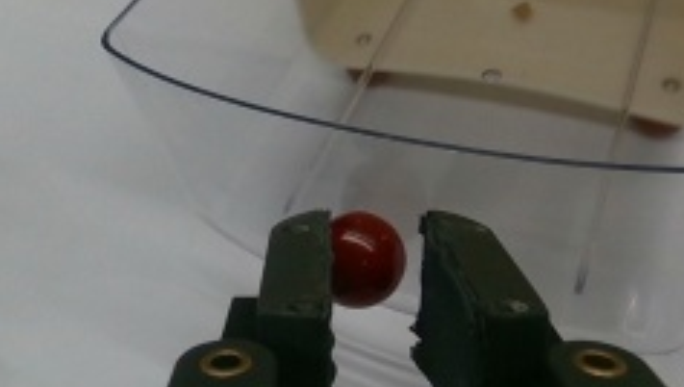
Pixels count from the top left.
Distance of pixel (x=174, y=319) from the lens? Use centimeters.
18 centimeters
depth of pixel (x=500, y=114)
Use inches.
8 inches
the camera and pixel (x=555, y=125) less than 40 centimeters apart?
yes
